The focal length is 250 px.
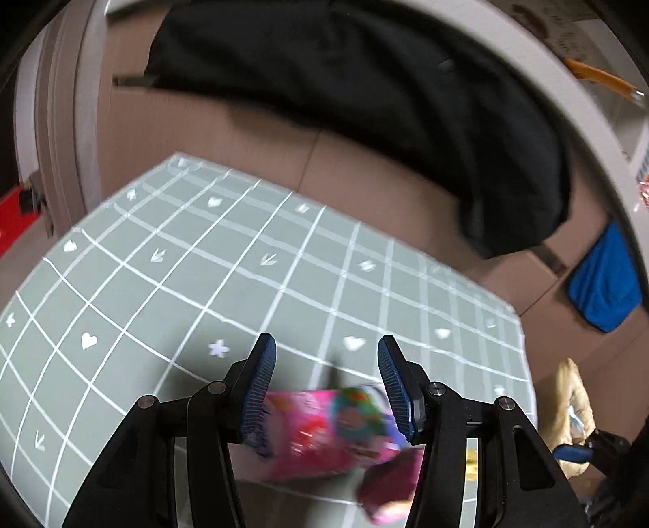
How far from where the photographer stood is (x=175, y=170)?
0.266 metres

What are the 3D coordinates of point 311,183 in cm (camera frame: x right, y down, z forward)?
(-1.8, -11.6, 30.4)

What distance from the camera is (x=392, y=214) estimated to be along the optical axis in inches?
12.04

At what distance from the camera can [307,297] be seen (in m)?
0.211

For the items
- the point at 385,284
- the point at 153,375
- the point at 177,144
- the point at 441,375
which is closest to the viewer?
the point at 153,375

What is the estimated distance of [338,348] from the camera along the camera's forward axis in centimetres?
18.9

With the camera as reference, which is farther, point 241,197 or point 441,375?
point 241,197

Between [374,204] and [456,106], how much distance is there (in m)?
0.160

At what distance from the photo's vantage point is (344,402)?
13.5cm

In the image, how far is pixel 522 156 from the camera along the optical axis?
0.184 m

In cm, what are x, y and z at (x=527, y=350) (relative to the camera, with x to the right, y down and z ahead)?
(44.7, 16.9, 40.1)

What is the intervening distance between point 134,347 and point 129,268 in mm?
72

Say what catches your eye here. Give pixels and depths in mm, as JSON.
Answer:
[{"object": "brown wall", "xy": [365, 171], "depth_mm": 279}]

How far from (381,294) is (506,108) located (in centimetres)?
24.7

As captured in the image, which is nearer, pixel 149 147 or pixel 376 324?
pixel 376 324

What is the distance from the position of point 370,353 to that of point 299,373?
6.3 cm

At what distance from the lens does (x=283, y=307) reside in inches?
7.74

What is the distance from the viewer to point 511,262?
29.7 centimetres
